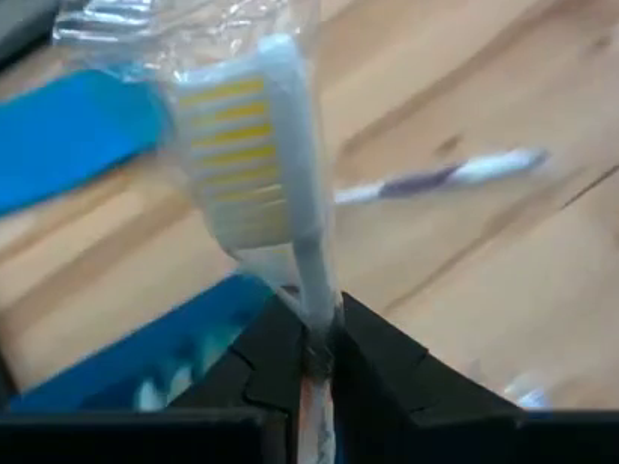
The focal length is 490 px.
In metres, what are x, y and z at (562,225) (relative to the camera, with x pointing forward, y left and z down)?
(0.355, -0.176, -0.005)

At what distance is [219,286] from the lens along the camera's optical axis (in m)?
0.286

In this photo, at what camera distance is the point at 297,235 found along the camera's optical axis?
89 millimetres

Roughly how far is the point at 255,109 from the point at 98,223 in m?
0.326

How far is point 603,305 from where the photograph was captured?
34.1 centimetres

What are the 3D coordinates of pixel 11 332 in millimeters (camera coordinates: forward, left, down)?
(351, 226, 76)

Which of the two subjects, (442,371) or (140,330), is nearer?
(442,371)

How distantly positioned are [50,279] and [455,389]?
36.6 cm

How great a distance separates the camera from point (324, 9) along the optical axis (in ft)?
1.322

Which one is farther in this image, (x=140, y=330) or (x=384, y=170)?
(x=384, y=170)

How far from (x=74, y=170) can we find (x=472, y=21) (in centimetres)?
33.7

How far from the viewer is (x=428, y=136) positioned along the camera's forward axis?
14.73 inches

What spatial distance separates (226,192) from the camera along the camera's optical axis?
0.283ft

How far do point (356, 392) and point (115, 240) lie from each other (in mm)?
325

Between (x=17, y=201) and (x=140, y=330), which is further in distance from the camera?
(x=17, y=201)

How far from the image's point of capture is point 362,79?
0.387 meters

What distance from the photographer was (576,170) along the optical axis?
363 mm

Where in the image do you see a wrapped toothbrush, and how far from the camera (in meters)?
(262,160), 0.084 meters
